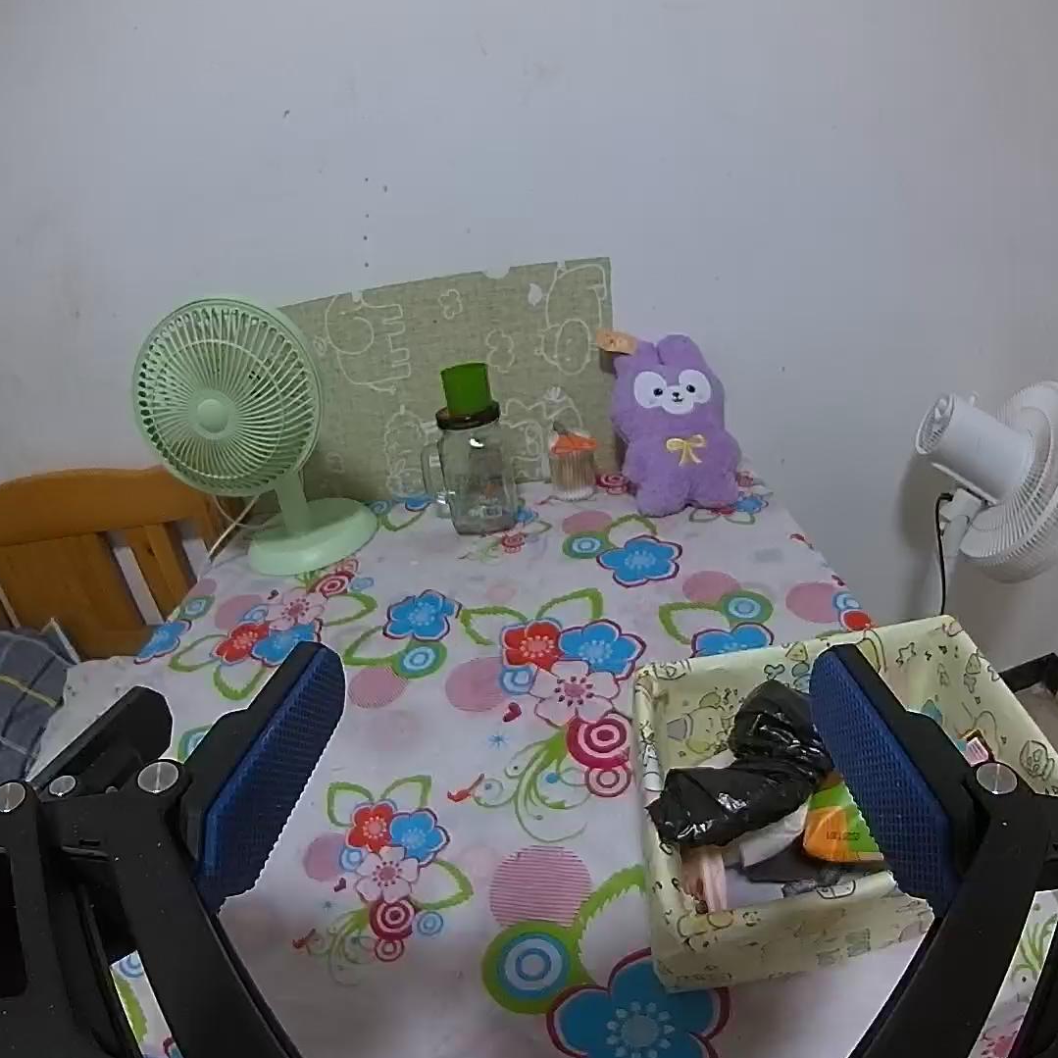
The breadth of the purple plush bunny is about 119 mm.
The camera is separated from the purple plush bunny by 664 mm.
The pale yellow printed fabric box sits 309 mm from the camera.
